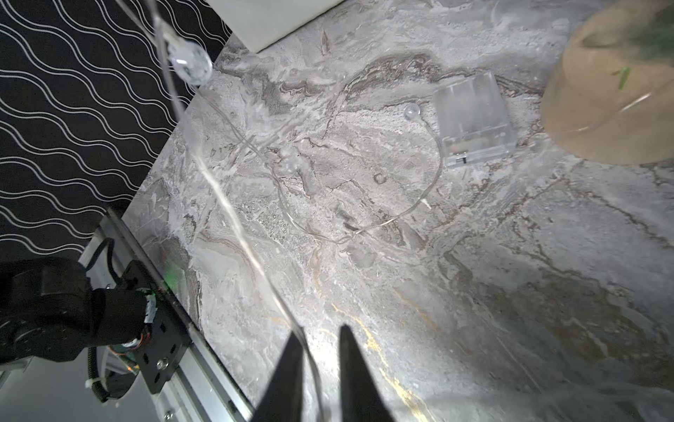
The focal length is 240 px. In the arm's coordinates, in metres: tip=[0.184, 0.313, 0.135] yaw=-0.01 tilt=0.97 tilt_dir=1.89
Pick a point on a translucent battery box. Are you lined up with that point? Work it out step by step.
Translucent battery box: pixel (478, 138)
Spot straight below the gripper: (393, 332)
Error right in the image ≈ 0.097 m
Error up in the image ≈ 0.154 m
Image right, in the arm's axes = (cos(yaw), sin(yaw)) = (cos(-0.01), sin(-0.01)) = (1.000, -0.010)
Image up, in the arm's axes = (-sin(yaw), cos(yaw)) = (0.010, 1.000)
Move = error right * image right + error up * image up = 0.097 * (1.000, -0.010) + 0.154 * (0.010, 1.000) = (0.099, 0.153) m
New position = tip + move = (0.184, 0.313) + (0.099, 0.153) = (0.283, 0.466) m
Distance to move = sqrt(0.099^2 + 0.153^2) = 0.182 m
Lined up (within 0.02 m)? 0.182 >= 0.02, so no
